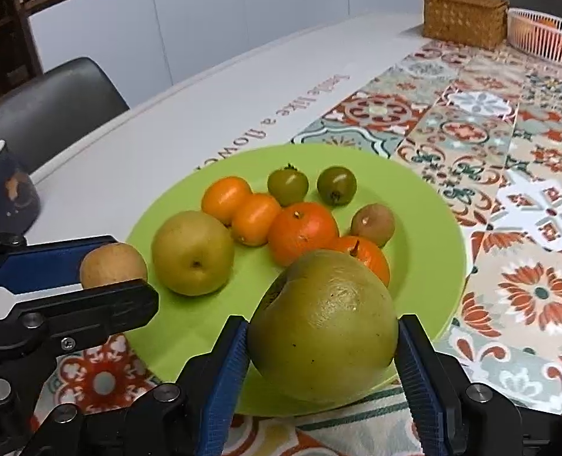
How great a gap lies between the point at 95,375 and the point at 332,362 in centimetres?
16.7

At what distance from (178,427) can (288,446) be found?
0.097 meters

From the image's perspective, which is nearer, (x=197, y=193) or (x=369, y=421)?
(x=369, y=421)

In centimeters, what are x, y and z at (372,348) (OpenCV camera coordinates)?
(2.5, 3.4, 9.5)

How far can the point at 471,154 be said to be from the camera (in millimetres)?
299

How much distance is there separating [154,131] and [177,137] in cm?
5.0

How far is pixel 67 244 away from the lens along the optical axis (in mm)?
129

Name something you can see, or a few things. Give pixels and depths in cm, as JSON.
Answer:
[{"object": "green plate", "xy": [434, 244], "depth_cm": 20.2}, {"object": "small brown pear", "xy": [111, 264], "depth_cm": 12.2}, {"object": "large green apple", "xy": [325, 323], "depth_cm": 9.4}, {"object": "yellow pear", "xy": [193, 252], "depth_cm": 19.2}]

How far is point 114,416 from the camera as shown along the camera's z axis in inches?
2.98

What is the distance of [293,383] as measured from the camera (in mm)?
99

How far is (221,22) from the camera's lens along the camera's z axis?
3.682ft

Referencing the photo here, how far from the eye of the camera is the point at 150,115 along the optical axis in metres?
0.468

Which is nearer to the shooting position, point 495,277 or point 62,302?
point 62,302

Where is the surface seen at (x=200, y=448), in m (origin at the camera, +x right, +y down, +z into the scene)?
(-0.019, 0.048, 0.068)

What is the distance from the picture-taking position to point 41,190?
0.368 m

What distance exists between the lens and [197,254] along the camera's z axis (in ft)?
0.630

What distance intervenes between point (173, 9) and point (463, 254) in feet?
3.730

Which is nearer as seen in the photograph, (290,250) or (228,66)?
(290,250)
